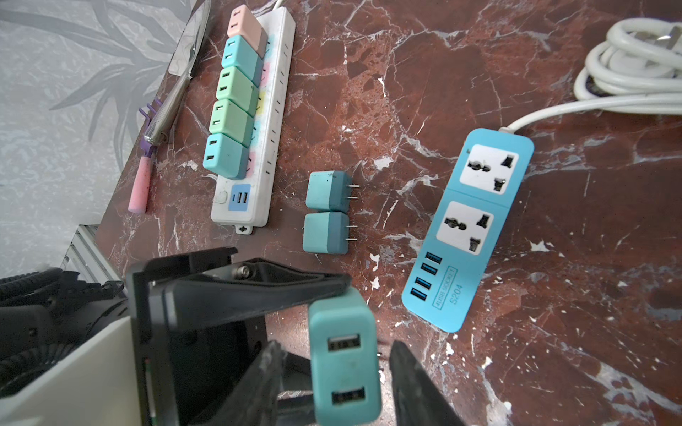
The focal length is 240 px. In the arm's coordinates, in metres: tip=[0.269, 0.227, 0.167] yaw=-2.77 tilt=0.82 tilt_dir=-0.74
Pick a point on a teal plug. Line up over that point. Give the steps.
Teal plug: at (344, 354)
Going straight down, the gripper lands at: (334, 351)
Error right in the picture ≈ 0.007 m
Error up in the picture ≈ 0.001 m
Picture right, in the arm's axes = (cos(yaw), sin(yaw)) = (cos(-2.77), sin(-2.77)) = (-0.932, -0.363)
Picture up, in the arm's axes = (-sin(yaw), cos(yaw)) = (0.363, -0.932)
Move = error right · picture right + error up · picture up = 0.007 · (-0.932, -0.363) + 0.001 · (0.363, -0.932) = (-0.006, -0.003) m
New position = tip + move = (0.269, 0.227) + (-0.006, -0.003) = (0.263, 0.224) m
Length of the move = √((-0.006)² + (-0.003)²) = 0.007 m
Lined up before moving (within 0.02 m)? 0.007 < 0.02, so yes
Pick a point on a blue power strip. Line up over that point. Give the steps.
Blue power strip: at (468, 229)
Going straight down, the gripper lands at: (334, 351)
Error right in the picture ≈ 0.062 m
Error up in the picture ≈ 0.065 m
Picture right, in the arm's axes = (cos(yaw), sin(yaw)) = (cos(-2.77), sin(-2.77)) = (-0.932, -0.363)
Picture up, in the arm's axes = (-sin(yaw), cos(yaw)) = (0.363, -0.932)
Move = error right · picture right + error up · picture up = 0.062 · (-0.932, -0.363) + 0.065 · (0.363, -0.932) = (-0.034, -0.083) m
New position = tip + move = (0.269, 0.227) + (-0.034, -0.083) = (0.235, 0.144) m
Length of the move = √((-0.034)² + (-0.083)²) = 0.090 m
Lined up before moving (within 0.02 m)? 0.090 ≥ 0.02, so no
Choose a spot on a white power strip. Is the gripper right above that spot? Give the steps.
White power strip: at (275, 111)
Going straight down, the gripper lands at: (334, 351)
Error right in the picture ≈ -0.155 m
Error up in the picture ≈ 0.236 m
Picture right, in the arm's axes = (cos(yaw), sin(yaw)) = (cos(-2.77), sin(-2.77)) = (-0.932, -0.363)
Picture up, in the arm's axes = (-sin(yaw), cos(yaw)) = (0.363, -0.932)
Move = error right · picture right + error up · picture up = -0.155 · (-0.932, -0.363) + 0.236 · (0.363, -0.932) = (0.230, -0.164) m
New position = tip + move = (0.269, 0.227) + (0.230, -0.164) = (0.499, 0.063) m
Length of the move = √(0.230² + (-0.164)²) = 0.282 m
Lined up (within 0.02 m)? 0.282 ≥ 0.02, so no
